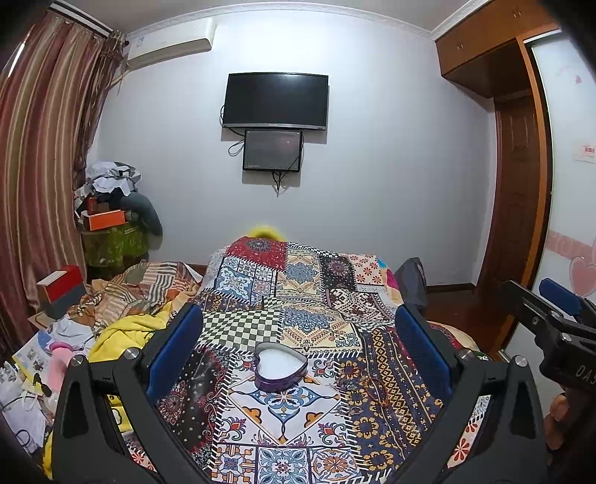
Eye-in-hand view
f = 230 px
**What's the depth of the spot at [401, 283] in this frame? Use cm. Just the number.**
160.6

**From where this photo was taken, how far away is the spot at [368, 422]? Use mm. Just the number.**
258

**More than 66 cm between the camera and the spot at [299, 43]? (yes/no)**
Yes

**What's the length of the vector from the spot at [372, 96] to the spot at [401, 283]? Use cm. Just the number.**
145.4

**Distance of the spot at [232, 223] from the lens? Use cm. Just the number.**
166.3

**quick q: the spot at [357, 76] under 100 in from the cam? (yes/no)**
Yes

